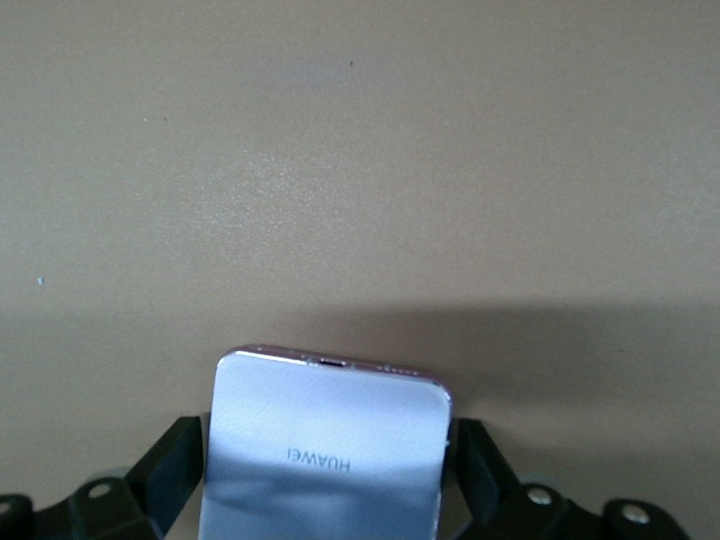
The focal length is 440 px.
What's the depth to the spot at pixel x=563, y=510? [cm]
10.1 centimetres
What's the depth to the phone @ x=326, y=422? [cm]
13.1 centimetres
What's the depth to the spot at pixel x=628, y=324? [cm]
13.9 centimetres
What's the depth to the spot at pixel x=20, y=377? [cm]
16.0 centimetres
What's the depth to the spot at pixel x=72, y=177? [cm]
15.8 centimetres
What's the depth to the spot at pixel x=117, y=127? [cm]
15.7 centimetres
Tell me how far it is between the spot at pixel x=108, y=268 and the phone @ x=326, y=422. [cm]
9.7 centimetres
